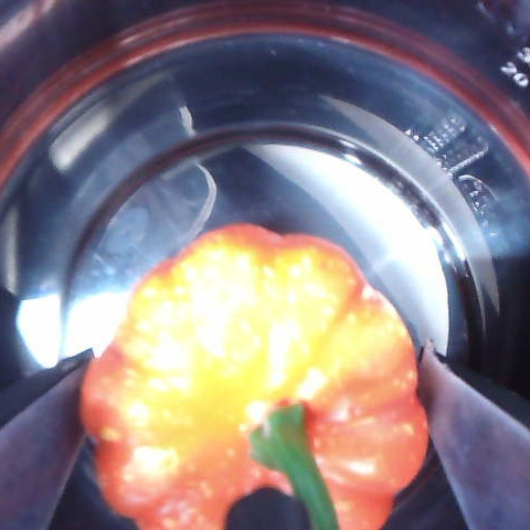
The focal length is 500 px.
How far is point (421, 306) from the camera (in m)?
0.180
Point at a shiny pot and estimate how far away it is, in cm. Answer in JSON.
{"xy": [516, 221], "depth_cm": 15.1}
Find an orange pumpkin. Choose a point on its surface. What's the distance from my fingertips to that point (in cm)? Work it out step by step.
Where the fingertips would meet: pixel (259, 359), depth ≈ 13.4 cm
Orange pumpkin: pixel (230, 332), depth ≈ 9.7 cm
Forward = object depth − fingertip depth = 9.7 − 13.4 = -3.7 cm
Right of the fingertips ≈ -0.6 cm
Down from the fingertips ≈ -1.2 cm
Distance = √(forward² + right² + down²) = √((-3.7)² + (-0.6)² + (-1.2)²) = 3.9 cm
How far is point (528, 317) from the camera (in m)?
0.151
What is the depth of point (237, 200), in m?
0.180
